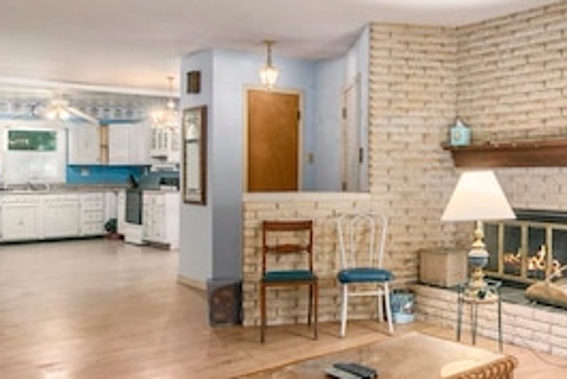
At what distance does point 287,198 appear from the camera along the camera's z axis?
5398 mm

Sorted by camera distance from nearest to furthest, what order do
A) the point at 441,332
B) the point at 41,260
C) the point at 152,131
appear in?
the point at 441,332, the point at 41,260, the point at 152,131

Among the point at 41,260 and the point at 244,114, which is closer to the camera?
the point at 244,114

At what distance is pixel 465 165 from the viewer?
17.2 ft

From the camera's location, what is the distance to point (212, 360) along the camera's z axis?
4410 millimetres

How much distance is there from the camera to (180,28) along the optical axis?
5.97m

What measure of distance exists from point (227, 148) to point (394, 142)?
88.6 inches

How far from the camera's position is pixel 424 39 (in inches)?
213

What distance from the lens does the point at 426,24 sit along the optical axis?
535cm

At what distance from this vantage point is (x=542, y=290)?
4182 mm

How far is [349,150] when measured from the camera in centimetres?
663

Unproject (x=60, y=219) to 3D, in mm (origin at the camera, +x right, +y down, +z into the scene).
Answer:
(-3646, 539, 11913)

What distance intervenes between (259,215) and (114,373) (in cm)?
170

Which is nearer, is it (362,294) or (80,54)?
(362,294)

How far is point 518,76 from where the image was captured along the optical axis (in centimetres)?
481

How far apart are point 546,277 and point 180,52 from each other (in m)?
4.58

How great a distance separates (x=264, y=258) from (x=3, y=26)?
3.08 m

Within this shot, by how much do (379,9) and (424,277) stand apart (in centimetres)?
225

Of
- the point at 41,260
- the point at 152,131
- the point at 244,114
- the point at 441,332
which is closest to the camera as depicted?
the point at 441,332

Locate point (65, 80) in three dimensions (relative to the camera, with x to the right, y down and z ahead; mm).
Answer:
(-2783, -1437, 9359)

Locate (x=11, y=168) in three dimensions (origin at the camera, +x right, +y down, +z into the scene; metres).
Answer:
(-4.58, -0.34, 12.44)

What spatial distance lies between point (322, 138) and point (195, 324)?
9.18 ft

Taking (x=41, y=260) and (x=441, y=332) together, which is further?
(x=41, y=260)
